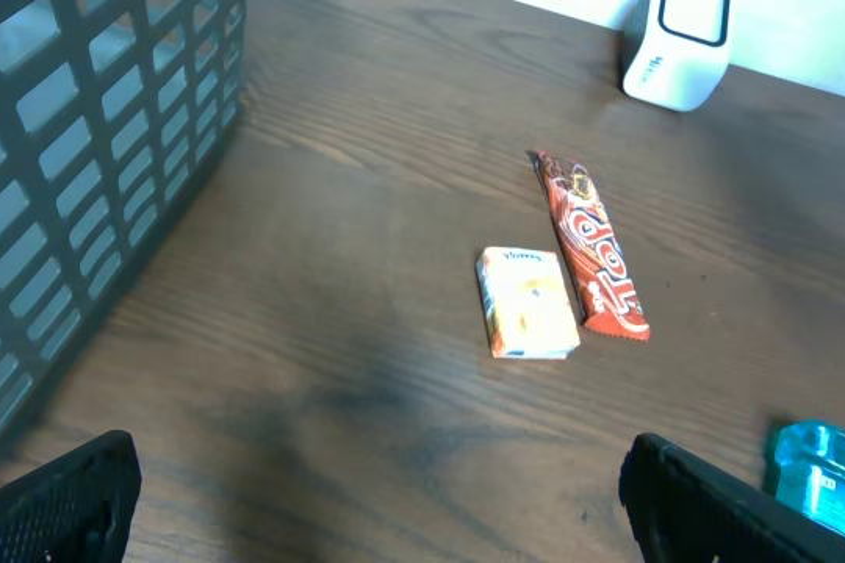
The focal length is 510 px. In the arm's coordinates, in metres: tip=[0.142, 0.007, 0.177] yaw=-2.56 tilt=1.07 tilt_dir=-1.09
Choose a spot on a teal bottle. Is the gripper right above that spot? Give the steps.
Teal bottle: pixel (823, 459)
Going straight down, the gripper lands: below the image
Error right in the image ≈ 0.308 m
Error up in the image ≈ 0.059 m
Image right, in the arm's axes = (cos(yaw), sin(yaw)) = (cos(-2.56), sin(-2.56)) = (-0.836, -0.549)
Image up, in the arm's axes = (-sin(yaw), cos(yaw)) = (0.549, -0.836)
Move = error right · image right + error up · image up = 0.308 · (-0.836, -0.549) + 0.059 · (0.549, -0.836) = (-0.225, -0.218) m
Target = tip + move = (0.142, 0.007) + (-0.225, -0.218) = (-0.083, -0.211) m
Length of the move = √((-0.225)² + (-0.218)²) = 0.313 m
Lined up (within 0.02 m)? 0.313 ≥ 0.02, so no
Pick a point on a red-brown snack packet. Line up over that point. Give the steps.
Red-brown snack packet: pixel (604, 286)
Going straight down, the gripper lands: below the image
Error right in the image ≈ 0.195 m
Error up in the image ≈ 0.175 m
Image right, in the arm's axes = (cos(yaw), sin(yaw)) = (cos(-2.56), sin(-2.56)) = (-0.836, -0.549)
Image up, in the arm's axes = (-sin(yaw), cos(yaw)) = (0.549, -0.836)
Move = error right · image right + error up · image up = 0.195 · (-0.836, -0.549) + 0.175 · (0.549, -0.836) = (-0.067, -0.253) m
Target = tip + move = (0.142, 0.007) + (-0.067, -0.253) = (0.075, -0.246) m
Length of the move = √((-0.067)² + (-0.253)²) = 0.262 m
Lined up before moving (within 0.02 m)? 0.262 ≥ 0.02, so no
